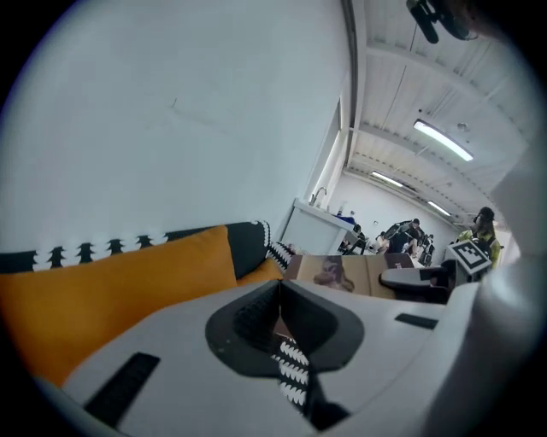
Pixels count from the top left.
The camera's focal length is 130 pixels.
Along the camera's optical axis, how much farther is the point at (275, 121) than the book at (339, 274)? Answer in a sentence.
From the camera, the point at (275, 121) is more distant than the book at (339, 274) by 25.0 cm.
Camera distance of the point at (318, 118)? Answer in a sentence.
In this image, the depth of the point at (318, 118) is roughly 78.8 cm.
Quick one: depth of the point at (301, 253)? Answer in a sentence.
The point at (301, 253) has a depth from the camera of 63.0 cm.
